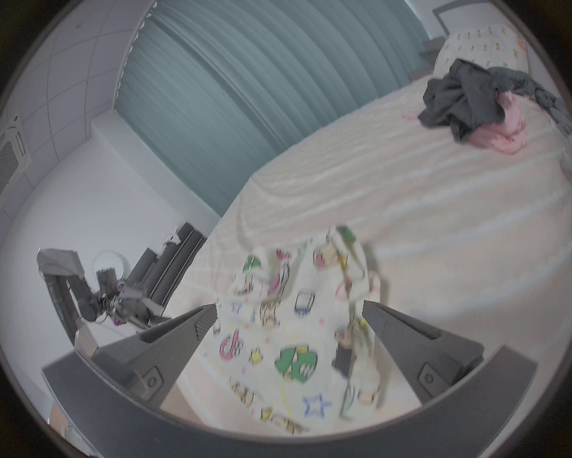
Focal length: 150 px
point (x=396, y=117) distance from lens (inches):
15.8
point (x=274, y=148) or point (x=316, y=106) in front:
point (x=316, y=106)
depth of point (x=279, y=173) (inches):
31.4
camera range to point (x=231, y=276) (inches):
15.8
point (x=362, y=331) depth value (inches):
5.1
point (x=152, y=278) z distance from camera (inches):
60.0
